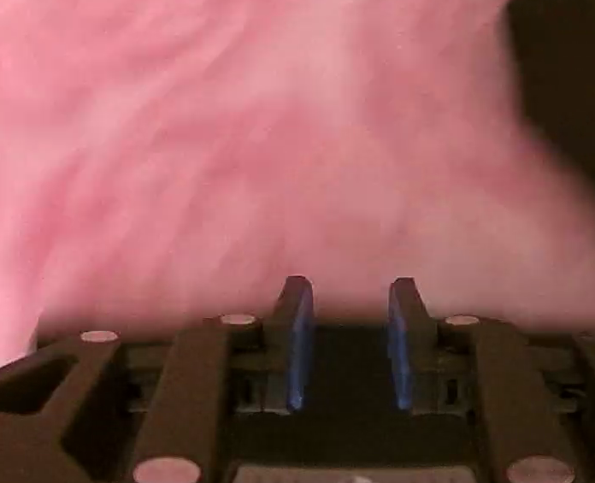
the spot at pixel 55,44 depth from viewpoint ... 22.4 cm.
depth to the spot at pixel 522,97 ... 22.6 cm.
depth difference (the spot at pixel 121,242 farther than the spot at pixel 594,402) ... 13.3 cm.
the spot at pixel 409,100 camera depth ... 22.6 cm.
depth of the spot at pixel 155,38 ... 22.6 cm.
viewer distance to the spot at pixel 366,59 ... 22.8 cm.
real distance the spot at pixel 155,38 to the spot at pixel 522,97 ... 13.9 cm.
